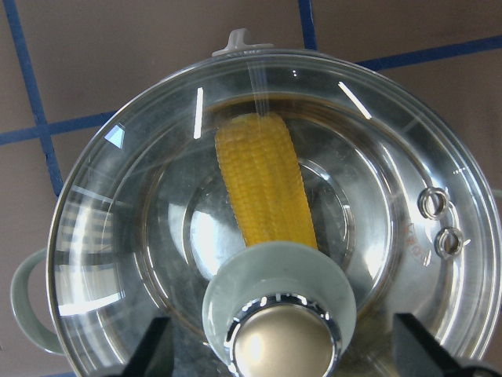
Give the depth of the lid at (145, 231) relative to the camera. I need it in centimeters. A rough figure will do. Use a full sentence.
From the lens, the lid at (145, 231) is about 25 centimeters away.
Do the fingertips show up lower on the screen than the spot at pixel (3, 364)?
No.
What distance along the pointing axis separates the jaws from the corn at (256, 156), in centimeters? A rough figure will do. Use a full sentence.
Depth-wise, along the approach, the corn at (256, 156) lies in front of the fingers by 7 centimeters.
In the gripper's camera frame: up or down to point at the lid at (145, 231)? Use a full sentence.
To face the lid at (145, 231) head-on, the arm should shift in its camera frame up.
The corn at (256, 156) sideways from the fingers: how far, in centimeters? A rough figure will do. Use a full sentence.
To line the gripper up with the corn at (256, 156), it needs to move 1 centimeter to the left.
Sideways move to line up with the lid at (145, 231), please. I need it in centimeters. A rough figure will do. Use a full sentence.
The lateral offset of the lid at (145, 231) from the gripper fingertips is 9 centimeters to the left.
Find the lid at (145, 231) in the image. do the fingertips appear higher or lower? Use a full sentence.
The fingertips are lower in the image.
